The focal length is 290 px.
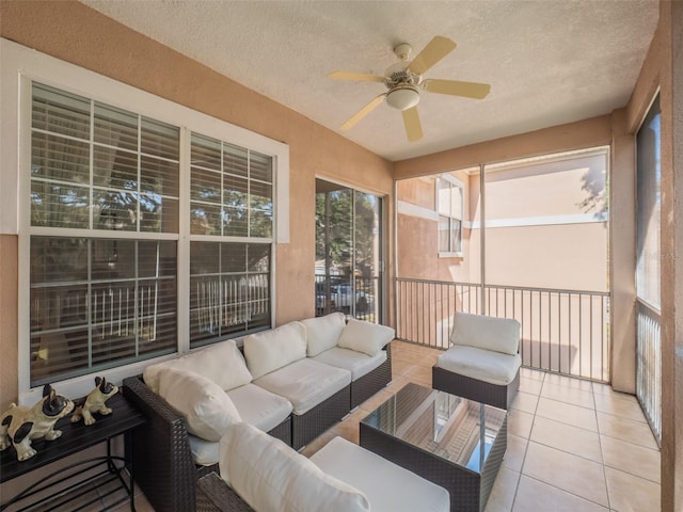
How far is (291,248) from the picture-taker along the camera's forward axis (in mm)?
3305

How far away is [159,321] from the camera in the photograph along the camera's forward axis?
2.31 m

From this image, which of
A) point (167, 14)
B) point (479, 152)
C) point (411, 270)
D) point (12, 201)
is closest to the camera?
point (12, 201)

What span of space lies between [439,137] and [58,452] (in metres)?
4.45

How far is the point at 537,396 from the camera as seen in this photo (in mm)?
3020

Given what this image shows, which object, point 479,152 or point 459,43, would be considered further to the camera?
point 479,152

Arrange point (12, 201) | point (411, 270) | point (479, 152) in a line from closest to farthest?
point (12, 201), point (479, 152), point (411, 270)

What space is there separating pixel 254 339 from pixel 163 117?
6.23 feet

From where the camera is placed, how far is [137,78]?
2115 millimetres

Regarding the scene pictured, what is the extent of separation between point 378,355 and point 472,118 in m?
2.88

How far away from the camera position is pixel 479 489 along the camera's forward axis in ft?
4.80

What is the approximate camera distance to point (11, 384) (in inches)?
65.1

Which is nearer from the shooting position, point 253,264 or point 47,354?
point 47,354

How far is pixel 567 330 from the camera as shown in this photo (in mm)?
4379

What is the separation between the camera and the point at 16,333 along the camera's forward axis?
5.46 feet

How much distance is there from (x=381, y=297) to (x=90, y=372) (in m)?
3.80

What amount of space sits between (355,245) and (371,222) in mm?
588

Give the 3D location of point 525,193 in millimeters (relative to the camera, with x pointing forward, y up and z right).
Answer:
(4176, 891, 2626)

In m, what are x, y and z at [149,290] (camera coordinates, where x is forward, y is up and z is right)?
(2.26, -0.27, -1.48)

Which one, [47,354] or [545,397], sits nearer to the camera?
[47,354]

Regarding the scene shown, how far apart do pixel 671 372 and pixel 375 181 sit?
3.82 meters

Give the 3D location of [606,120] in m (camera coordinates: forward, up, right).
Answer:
(3.30, 1.54, 2.99)

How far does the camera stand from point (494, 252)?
431 centimetres
